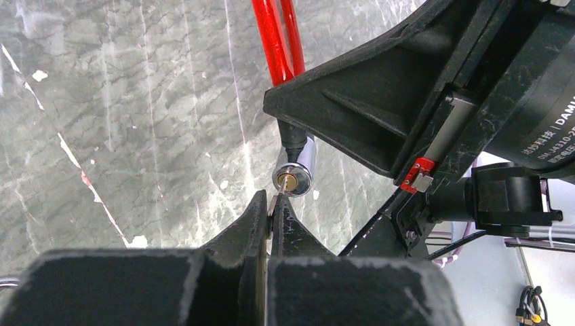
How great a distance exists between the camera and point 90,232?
0.616 feet

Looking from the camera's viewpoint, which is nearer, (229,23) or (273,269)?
(273,269)

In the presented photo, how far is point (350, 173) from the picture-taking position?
351 mm

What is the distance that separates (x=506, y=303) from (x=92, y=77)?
0.809m

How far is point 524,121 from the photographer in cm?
11.1

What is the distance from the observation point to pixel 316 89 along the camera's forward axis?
14.8cm

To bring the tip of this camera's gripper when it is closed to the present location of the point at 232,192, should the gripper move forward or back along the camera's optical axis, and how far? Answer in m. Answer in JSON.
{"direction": "forward", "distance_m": 0.105}

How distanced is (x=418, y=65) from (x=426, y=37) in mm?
12

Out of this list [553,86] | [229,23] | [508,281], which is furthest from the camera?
[508,281]

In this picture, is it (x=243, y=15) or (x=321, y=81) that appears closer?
(x=321, y=81)

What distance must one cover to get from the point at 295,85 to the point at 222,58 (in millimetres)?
141

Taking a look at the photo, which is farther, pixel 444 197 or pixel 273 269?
pixel 444 197

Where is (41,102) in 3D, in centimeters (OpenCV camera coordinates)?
(-15.3, -3.9, 18.0)

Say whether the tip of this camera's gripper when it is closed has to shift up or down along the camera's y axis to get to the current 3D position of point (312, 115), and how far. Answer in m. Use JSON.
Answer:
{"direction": "up", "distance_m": 0.044}

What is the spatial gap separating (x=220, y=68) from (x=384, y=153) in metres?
0.177

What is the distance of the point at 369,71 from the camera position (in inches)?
5.26

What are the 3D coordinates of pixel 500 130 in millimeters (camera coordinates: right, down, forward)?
(86, -14, 117)

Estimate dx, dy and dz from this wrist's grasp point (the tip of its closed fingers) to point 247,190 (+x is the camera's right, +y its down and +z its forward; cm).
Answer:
(-2.9, 0.6, 11.4)

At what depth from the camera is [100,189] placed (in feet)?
0.637

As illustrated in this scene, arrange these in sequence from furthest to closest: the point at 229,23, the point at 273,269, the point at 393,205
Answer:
the point at 393,205 → the point at 229,23 → the point at 273,269

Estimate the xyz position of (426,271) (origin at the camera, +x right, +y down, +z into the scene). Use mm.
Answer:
(16, 12, 33)

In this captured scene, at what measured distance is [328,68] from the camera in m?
0.141

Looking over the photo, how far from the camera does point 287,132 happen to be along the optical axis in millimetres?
165

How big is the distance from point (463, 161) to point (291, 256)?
0.285 ft

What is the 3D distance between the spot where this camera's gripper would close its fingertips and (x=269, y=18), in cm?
9.5

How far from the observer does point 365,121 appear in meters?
0.146

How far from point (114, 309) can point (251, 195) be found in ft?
0.772
